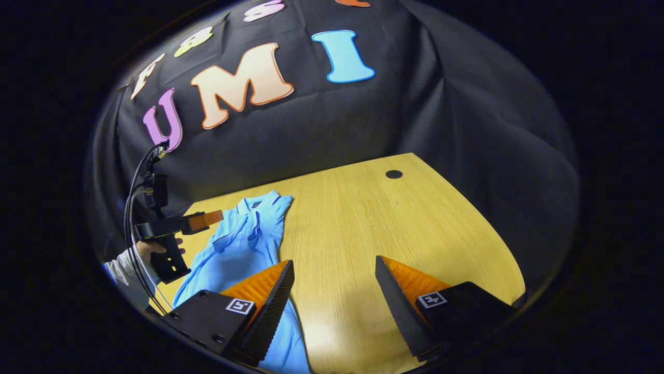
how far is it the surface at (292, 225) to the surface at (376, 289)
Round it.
A string stretched from the surface at (292, 225) to the surface at (376, 289) would measure 27cm.

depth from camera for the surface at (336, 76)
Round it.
From the lens, the surface at (336, 76) is about 42cm away.

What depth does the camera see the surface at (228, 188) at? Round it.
The z-distance from the camera to the surface at (228, 188) is 64cm.

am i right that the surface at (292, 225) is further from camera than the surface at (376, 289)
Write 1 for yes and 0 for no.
1

